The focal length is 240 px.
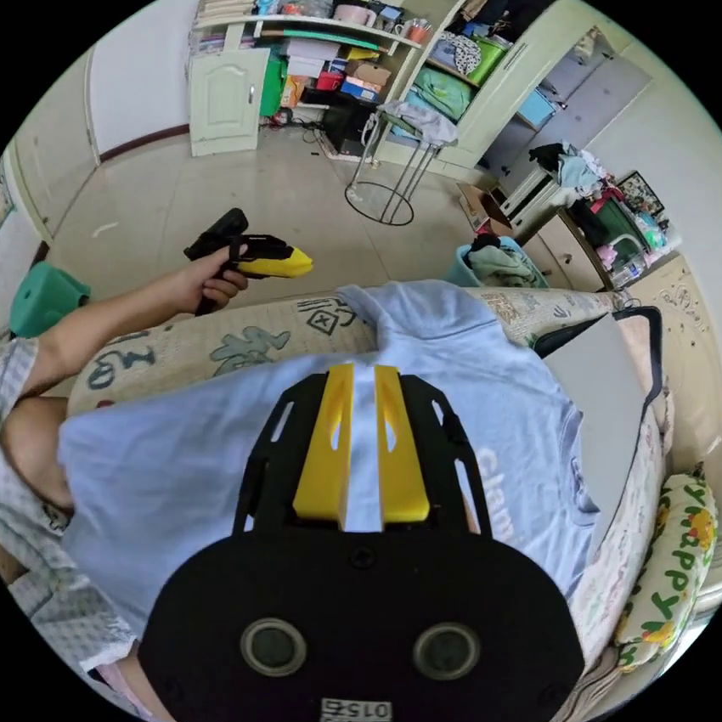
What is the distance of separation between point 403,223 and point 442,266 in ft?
1.02

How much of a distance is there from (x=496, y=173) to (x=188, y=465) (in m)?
2.70

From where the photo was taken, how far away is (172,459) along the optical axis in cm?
13.6

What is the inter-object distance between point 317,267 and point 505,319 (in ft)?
2.31

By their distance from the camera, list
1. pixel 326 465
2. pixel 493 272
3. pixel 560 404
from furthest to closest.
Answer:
pixel 493 272, pixel 560 404, pixel 326 465

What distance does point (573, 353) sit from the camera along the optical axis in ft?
1.28

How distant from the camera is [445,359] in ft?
0.83

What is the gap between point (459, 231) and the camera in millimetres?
1259

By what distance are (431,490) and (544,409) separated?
334mm

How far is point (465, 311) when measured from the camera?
0.29 m

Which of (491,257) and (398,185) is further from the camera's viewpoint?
(398,185)

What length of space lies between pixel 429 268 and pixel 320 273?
507mm

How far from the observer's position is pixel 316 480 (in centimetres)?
6.4

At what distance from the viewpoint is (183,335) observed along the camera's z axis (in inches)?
7.30

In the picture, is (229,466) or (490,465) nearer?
(229,466)

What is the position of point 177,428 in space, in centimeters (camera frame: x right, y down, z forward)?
(-14.0, 5.0, 14.6)

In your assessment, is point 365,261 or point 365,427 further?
point 365,261

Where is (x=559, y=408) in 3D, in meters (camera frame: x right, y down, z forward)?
(0.314, 0.072, 0.295)

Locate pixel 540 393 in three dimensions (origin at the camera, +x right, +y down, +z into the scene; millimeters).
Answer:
(266, 46, 292)

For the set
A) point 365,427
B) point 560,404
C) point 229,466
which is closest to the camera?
point 229,466

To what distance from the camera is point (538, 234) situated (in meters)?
1.09

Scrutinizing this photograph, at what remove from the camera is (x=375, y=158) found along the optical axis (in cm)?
130.4

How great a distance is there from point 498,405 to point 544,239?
1.47 metres
